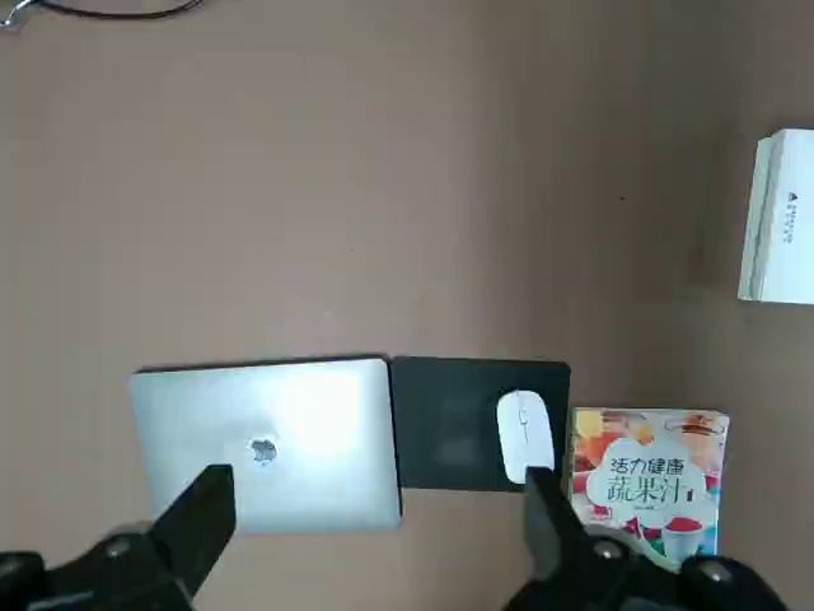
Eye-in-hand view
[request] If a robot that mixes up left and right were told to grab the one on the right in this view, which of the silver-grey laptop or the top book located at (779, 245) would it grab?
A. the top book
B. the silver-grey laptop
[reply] B. the silver-grey laptop
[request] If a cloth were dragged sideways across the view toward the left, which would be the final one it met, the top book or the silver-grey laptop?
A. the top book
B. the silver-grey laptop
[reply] B. the silver-grey laptop
